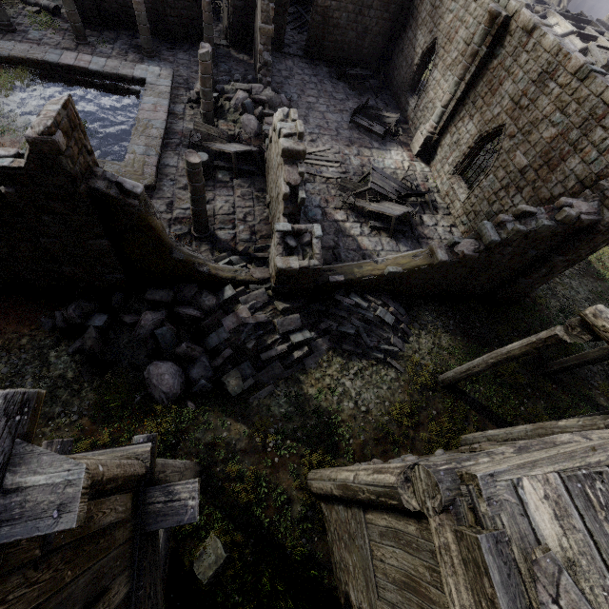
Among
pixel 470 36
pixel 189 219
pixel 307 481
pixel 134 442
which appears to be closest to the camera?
pixel 134 442

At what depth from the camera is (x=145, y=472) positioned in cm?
379

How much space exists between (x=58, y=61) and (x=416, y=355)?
2202cm

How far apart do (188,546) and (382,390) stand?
657 centimetres

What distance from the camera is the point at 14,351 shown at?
27.1 ft

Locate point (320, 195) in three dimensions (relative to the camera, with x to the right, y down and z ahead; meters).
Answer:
(0.75, -5.20, 14.54)

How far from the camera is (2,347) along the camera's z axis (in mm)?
8234

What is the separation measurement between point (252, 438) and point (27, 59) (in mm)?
21045

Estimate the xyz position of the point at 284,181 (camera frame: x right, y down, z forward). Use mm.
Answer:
(-622, -3930, 9711)

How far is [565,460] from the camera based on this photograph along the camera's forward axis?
3318 mm

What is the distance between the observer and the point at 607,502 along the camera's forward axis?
3.01 meters

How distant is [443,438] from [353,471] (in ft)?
17.7

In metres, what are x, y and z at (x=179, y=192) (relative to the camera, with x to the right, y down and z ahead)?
(-5.33, -4.76, 12.98)

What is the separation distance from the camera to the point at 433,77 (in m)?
17.2

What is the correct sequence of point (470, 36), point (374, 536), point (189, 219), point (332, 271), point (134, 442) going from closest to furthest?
point (134, 442) < point (374, 536) < point (332, 271) < point (189, 219) < point (470, 36)

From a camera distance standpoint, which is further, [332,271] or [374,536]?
[332,271]

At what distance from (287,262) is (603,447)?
24.1 feet

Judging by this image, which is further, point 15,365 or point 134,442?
point 15,365

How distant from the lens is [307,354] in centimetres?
982

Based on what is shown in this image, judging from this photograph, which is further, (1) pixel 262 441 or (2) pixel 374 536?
(1) pixel 262 441

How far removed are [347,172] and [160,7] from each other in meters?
15.7

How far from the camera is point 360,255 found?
42.9 feet

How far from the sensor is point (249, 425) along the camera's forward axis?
844 cm
